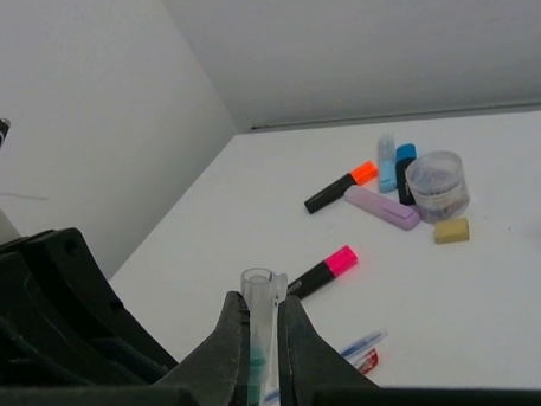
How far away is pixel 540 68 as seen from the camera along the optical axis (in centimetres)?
61.2

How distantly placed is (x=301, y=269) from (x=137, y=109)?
49.5cm

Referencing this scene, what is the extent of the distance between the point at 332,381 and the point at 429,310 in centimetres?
38.1

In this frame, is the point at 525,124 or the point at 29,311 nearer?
the point at 29,311

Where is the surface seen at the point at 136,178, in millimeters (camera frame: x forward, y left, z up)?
(877, 250, 46)

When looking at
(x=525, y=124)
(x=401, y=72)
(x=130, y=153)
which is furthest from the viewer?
(x=130, y=153)

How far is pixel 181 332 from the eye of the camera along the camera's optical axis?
567 millimetres

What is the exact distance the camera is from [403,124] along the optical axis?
2.246 feet

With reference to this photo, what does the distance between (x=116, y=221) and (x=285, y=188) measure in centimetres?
34.2

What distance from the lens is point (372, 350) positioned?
1.358 ft

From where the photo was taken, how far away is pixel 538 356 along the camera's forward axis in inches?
13.80

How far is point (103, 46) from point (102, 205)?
0.900ft

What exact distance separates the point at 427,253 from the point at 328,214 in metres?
0.16

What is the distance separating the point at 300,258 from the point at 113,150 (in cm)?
44.7

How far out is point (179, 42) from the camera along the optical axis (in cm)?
93.4

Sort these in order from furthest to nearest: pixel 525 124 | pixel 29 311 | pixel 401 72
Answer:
1. pixel 401 72
2. pixel 525 124
3. pixel 29 311

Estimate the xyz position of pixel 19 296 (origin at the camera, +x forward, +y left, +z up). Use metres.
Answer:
(0.165, 0.090, -0.034)

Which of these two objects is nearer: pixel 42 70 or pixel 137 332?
pixel 137 332

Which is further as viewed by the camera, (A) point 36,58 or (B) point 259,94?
(B) point 259,94

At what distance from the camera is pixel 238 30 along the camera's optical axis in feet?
2.81

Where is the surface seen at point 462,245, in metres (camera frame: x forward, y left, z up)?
(0.467, -0.194, -0.043)

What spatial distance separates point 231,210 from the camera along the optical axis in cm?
72.9

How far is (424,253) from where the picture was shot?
0.48 metres
